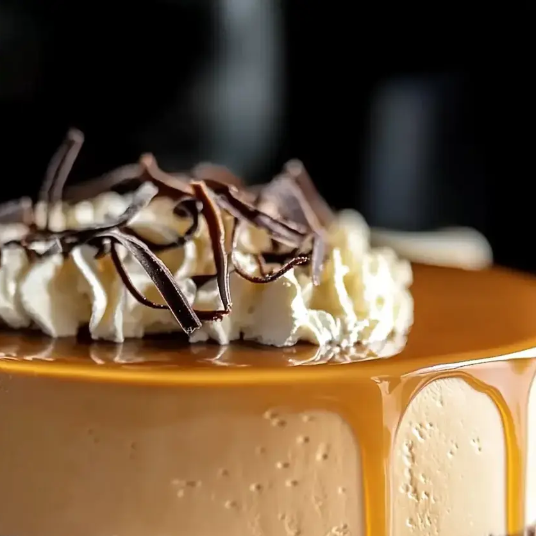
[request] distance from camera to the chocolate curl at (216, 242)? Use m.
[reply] 0.409 m
